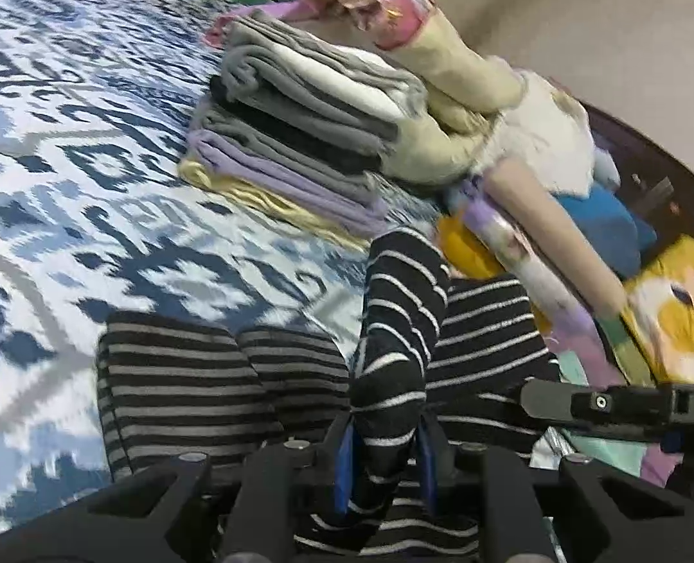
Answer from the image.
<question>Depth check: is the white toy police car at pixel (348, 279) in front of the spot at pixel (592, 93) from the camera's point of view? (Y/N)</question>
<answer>white toy police car not visible</answer>
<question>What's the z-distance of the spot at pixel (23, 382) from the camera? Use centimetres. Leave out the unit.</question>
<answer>20.7</answer>
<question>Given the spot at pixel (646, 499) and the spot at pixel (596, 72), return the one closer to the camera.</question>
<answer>spot at pixel (646, 499)</answer>
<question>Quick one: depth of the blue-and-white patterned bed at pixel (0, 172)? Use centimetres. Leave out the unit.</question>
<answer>30.0</answer>
